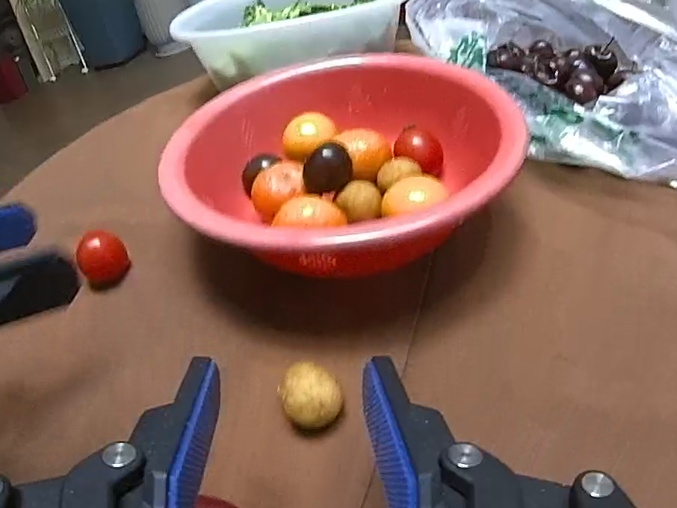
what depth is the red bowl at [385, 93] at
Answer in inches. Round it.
12 in.
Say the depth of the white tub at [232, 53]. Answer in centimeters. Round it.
34 cm.
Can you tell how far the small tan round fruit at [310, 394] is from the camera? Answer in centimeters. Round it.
17 cm.
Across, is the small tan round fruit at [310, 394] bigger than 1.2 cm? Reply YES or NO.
YES.
